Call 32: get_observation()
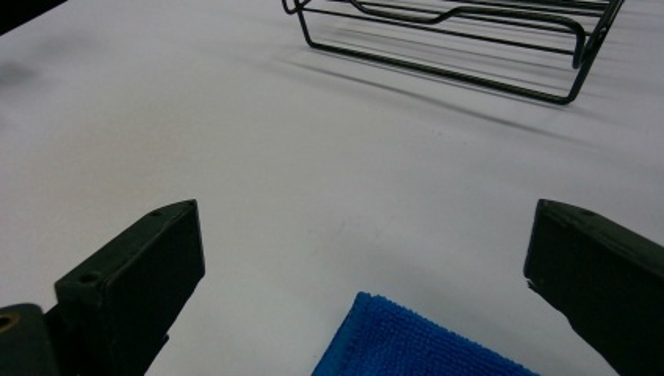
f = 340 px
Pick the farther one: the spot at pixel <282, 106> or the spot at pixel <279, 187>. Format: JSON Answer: {"estimate": "spot at pixel <282, 106>"}
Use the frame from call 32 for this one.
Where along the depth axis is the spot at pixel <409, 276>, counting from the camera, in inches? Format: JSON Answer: {"estimate_in": 6.0}
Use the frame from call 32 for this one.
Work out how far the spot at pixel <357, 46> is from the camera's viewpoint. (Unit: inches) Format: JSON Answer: {"estimate_in": 10.8}
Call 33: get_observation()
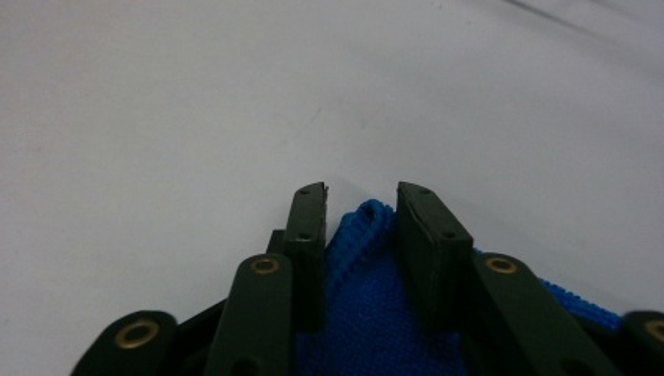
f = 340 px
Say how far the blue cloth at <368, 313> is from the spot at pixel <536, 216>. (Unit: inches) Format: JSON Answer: {"estimate_in": 2.9}
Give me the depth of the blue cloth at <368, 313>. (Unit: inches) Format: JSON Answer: {"estimate_in": 3.3}
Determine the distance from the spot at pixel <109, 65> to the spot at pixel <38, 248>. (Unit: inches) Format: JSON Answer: {"estimate_in": 3.1}
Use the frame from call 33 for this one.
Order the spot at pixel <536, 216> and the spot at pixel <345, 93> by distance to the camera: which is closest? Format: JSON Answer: {"estimate": "spot at pixel <536, 216>"}
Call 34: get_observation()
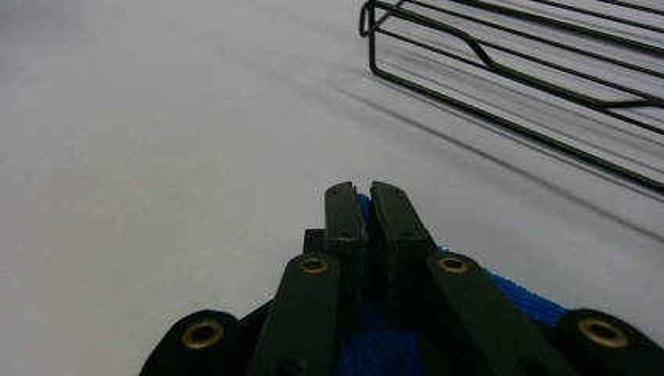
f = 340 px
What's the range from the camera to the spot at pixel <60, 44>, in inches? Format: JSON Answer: {"estimate_in": 11.1}
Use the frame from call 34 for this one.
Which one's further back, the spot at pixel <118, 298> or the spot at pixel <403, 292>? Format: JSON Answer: {"estimate": "spot at pixel <118, 298>"}
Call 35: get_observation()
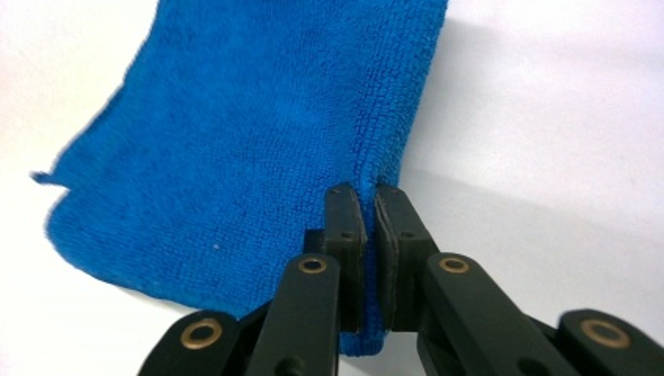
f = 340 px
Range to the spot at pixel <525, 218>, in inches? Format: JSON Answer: {"estimate_in": 4.6}
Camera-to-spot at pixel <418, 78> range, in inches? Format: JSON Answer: {"estimate_in": 4.2}
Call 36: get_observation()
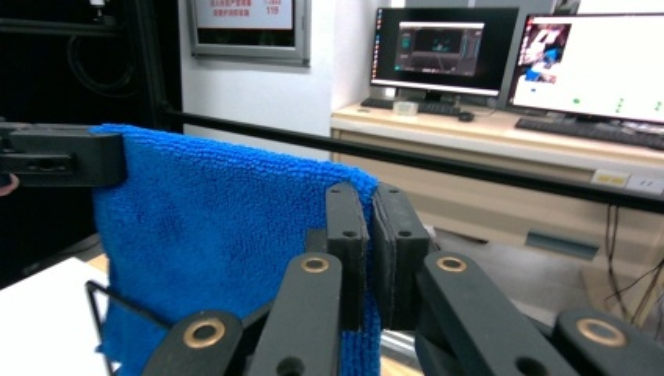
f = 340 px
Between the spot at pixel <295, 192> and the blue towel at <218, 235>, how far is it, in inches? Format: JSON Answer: {"estimate_in": 2.2}
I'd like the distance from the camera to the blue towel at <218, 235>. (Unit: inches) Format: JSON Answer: {"estimate_in": 6.0}
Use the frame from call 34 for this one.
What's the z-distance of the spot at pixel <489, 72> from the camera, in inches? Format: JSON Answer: {"estimate_in": 8.6}
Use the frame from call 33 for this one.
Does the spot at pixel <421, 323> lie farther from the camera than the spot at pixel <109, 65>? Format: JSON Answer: {"estimate": false}
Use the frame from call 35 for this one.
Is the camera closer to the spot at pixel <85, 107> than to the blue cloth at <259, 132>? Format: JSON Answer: {"estimate": false}
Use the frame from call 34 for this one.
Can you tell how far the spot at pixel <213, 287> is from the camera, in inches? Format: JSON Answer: {"estimate_in": 6.2}
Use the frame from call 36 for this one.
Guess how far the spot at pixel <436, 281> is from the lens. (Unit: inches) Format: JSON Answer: {"estimate_in": 2.5}
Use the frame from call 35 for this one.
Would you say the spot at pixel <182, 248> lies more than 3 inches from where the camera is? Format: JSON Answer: {"estimate": true}
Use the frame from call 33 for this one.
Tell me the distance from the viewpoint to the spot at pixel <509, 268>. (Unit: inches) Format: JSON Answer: {"estimate_in": 2.6}
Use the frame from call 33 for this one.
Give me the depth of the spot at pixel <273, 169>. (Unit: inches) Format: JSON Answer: {"estimate_in": 4.9}
